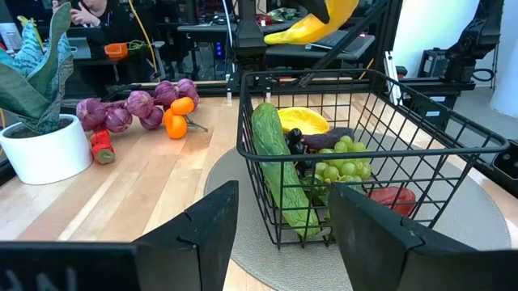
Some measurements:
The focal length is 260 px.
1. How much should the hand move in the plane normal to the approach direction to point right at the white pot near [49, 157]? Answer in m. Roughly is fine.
0.31 m to the left; 0.08 m down.
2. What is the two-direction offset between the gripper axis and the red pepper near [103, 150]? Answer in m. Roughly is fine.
0.26 m to the left; 0.09 m down.
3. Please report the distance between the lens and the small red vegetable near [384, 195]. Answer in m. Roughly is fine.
0.28 m.
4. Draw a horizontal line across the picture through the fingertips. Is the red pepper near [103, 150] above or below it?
Above.
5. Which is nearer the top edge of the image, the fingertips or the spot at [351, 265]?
The fingertips.
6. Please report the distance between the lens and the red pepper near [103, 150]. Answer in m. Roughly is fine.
0.42 m.
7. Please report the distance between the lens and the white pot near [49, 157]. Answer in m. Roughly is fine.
0.37 m.
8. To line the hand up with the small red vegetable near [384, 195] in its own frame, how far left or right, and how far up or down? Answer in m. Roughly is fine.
0.12 m to the right; 0.09 m down.
